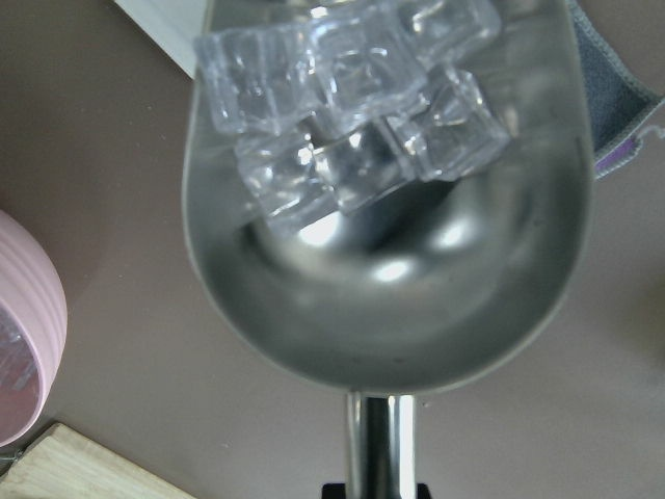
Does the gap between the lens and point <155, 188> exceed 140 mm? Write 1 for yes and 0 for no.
1

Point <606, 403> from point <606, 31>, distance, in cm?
30.7 cm.

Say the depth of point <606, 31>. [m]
0.261 m.

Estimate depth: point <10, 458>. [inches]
18.5 in.

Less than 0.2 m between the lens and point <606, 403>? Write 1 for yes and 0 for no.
0

